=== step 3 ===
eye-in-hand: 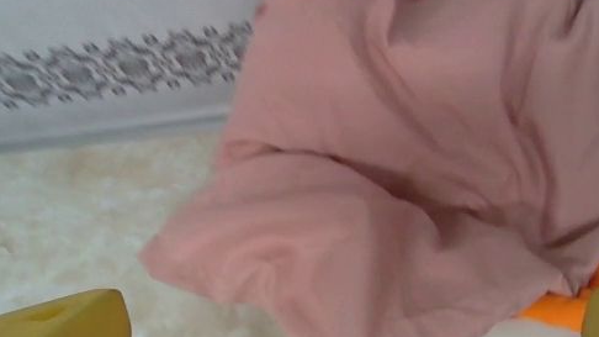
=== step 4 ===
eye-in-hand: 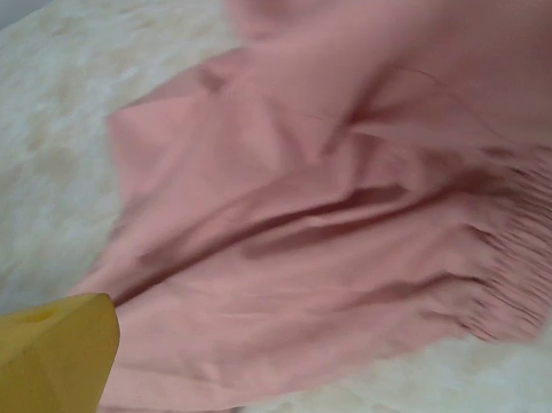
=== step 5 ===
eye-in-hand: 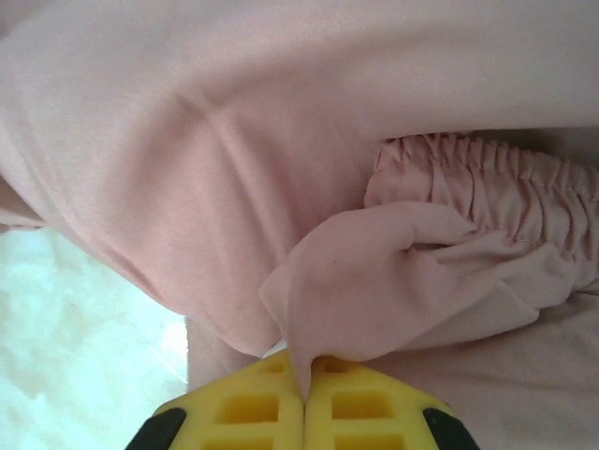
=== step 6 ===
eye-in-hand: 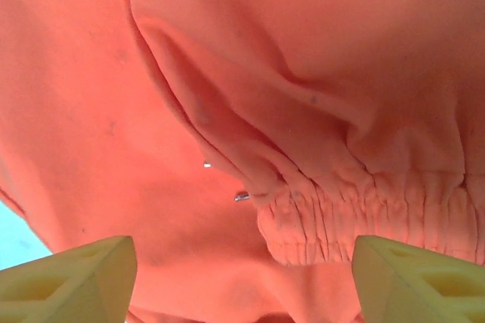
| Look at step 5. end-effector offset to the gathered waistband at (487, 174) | 51mm to the right, 42mm up and 28mm forward |
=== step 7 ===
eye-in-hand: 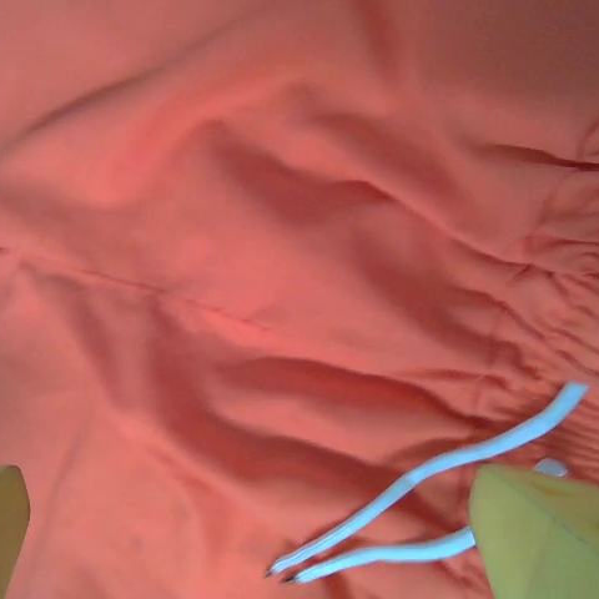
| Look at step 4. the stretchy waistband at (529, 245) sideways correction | 90mm to the right |
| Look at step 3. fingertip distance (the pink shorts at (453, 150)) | 237mm |
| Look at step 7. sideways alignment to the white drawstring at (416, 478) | 62mm to the right |
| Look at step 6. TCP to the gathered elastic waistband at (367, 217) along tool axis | 40mm |
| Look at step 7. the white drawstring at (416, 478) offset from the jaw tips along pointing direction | 64mm |
